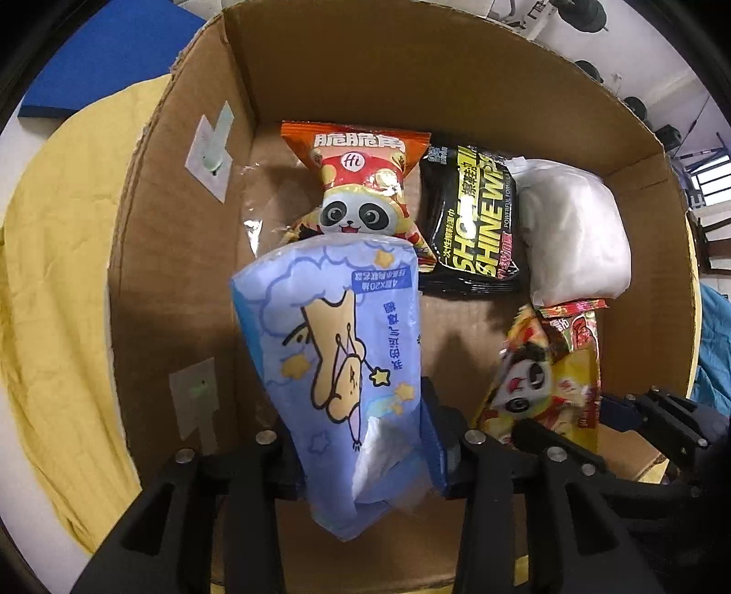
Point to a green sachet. I can't see the green sachet here.
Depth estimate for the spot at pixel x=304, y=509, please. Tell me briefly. Close to 166 mm.
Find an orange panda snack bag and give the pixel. x=361, y=183
